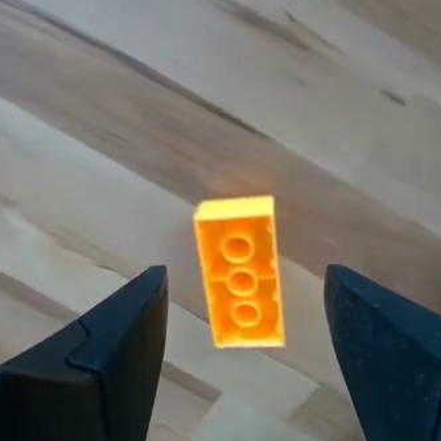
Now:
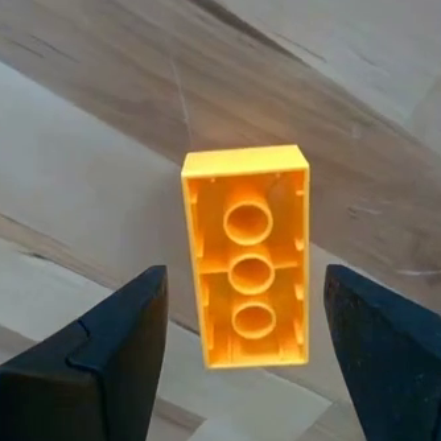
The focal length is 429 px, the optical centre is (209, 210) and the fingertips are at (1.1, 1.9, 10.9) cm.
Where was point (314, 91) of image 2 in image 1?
[285, 160]
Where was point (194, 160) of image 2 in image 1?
[203, 208]
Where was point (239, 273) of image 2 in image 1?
[234, 282]
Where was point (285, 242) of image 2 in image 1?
[263, 262]
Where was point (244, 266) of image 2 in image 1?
[237, 277]
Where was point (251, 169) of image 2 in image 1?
[238, 215]
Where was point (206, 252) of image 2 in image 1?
[212, 268]
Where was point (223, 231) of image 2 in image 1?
[222, 254]
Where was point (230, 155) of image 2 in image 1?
[226, 204]
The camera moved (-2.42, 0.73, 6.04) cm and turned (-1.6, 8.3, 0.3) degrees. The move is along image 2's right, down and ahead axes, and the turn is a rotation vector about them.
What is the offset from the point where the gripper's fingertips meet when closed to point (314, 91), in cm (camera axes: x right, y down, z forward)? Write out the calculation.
Same point in image 1: (285, 160)
Lens distortion: small
Corrected for the turn = (285, 160) rotated by (1.6, -8.3, -0.3) degrees = (222, 148)
Shift in x = 222 - 314 = -92 px
Pixels from centre = 222 - 209 = 13 px
Depth = (focal length · move right - pixels from centre · move ahead) / shift = (429 · (-2.42) - 13 · 6.04) / (-92) = (-1038.18 - 78.52) / (-92) = -1116.7 / (-92) = 12.1 cm
Right of the camera = (x - centre x) · depth / focal length = (314 - 209) · 12.1 / 429 = 3.0 cm
Down from the camera = (y - centre y) · depth / focal length = (91 - 210) · 12.1 / 429 = -3.4 cm
From the fingertips = (right, down, depth) - fingertips = (3.0, -3.4, 12.1) - (1.1, 1.9, 10.9) = (1.9, -5.3, 1.2) cm
Would closing now pinch that exact spot? no
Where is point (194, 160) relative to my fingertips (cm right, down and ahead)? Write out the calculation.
Same point in image 1: (203, 208)
Lens distortion: small
Corrected for the turn = (203, 208) rotated by (1.6, -8.3, -0.3) degrees = (140, 196)
Shift in x = 140 - 194 = -54 px
Pixels from centre = 140 - 209 = -69 px
Depth = (focal length · move right - pixels from centre · move ahead) / shift = (429 · (-2.42) - (-69) · 6.04) / (-54) = (-1038.18 - (-416.76)) / (-54) = -621.42 / (-54) = 11.5 cm
Right of the camera = (x - centre x) · depth / focal length = (194 - 209) · 11.5 / 429 = -0.4 cm
Down from the camera = (y - centre y) · depth / focal length = (160 - 210) · 11.5 / 429 = -1.3 cm
From the fingertips = (right, down, depth) - fingertips = (-0.4, -1.3, 11.5) - (1.1, 1.9, 10.9) = (-1.5, -3.2, 0.6) cm
Would closing now pinch that exact spot? no
